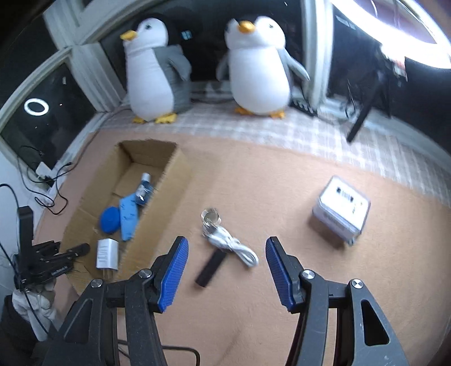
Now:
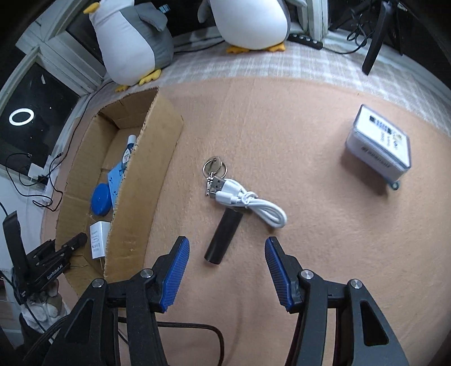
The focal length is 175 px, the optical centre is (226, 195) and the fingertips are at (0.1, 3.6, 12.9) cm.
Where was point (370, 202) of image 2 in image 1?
[328, 254]
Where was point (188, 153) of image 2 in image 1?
[191, 200]
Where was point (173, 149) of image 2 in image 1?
[180, 195]
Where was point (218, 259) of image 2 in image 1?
[206, 284]
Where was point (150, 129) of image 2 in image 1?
[168, 179]
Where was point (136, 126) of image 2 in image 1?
[149, 164]
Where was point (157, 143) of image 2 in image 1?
[170, 189]
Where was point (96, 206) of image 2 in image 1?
[105, 224]
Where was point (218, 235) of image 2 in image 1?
[208, 266]
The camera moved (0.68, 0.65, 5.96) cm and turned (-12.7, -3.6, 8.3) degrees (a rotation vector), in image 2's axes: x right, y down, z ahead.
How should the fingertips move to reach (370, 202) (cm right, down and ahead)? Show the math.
Match in image 1: (328, 254)
Lens distortion: too large to triangulate
Depth by eye ≈ 12.8 cm
Right of the camera ≈ 14.2 cm
Down from the camera ≈ 0.7 cm
From the fingertips = (right, down, depth) - fingertips = (14.2, 0.7, 12.8) - (0.1, 3.6, 12.9) = (14.1, -2.9, -0.1) cm
Between the fingers? no
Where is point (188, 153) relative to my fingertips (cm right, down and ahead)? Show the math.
Match in image 1: (191, 200)
Lens distortion: too large to triangulate
Depth by eye ≈ 19.9 cm
Right of the camera ≈ -4.6 cm
Down from the camera ≈ -5.1 cm
From the fingertips = (right, down, depth) - fingertips = (-4.6, -5.1, 19.9) - (0.1, 3.6, 12.9) = (-4.7, -8.7, 7.0) cm
Between the fingers? no
